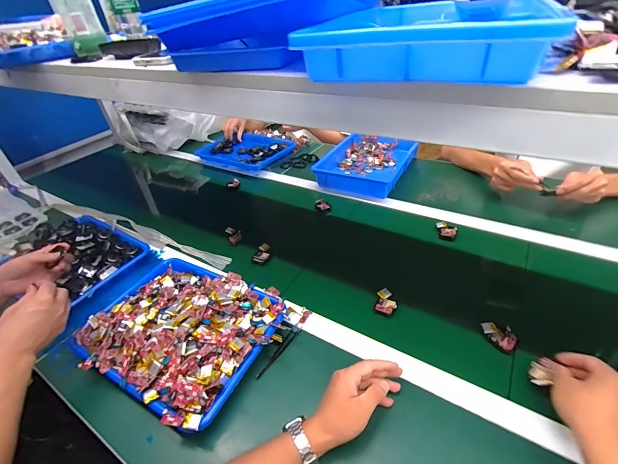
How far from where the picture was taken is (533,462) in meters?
0.371

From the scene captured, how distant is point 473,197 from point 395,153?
12.11 inches

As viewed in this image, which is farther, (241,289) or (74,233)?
(74,233)

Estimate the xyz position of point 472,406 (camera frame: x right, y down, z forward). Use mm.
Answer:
(227, 242, 438)

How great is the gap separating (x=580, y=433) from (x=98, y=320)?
2.363 feet

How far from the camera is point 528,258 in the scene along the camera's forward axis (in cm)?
66.0

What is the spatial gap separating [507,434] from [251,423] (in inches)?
13.41

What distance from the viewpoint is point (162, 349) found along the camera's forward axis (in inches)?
19.57

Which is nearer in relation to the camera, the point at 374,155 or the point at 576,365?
the point at 576,365

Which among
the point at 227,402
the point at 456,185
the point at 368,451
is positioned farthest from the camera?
the point at 456,185

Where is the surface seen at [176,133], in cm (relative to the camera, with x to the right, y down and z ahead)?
(-51.7, -38.2, 122.9)

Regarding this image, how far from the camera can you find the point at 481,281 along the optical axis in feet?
3.487

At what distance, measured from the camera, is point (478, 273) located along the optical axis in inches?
41.95

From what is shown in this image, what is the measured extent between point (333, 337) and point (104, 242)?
0.601 metres

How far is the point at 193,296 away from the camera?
583mm

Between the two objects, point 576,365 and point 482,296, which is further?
point 482,296

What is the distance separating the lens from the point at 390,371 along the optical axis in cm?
45.1

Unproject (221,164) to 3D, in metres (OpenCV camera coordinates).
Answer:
(-0.311, -0.240, 1.123)

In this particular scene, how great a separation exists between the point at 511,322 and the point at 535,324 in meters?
0.062

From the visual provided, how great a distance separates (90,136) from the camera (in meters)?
1.762

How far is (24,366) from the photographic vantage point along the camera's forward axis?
18.06 inches

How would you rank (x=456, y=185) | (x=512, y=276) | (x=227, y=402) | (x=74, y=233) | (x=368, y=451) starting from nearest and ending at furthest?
(x=368, y=451) → (x=227, y=402) → (x=74, y=233) → (x=456, y=185) → (x=512, y=276)

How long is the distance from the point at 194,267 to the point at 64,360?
27.2 cm
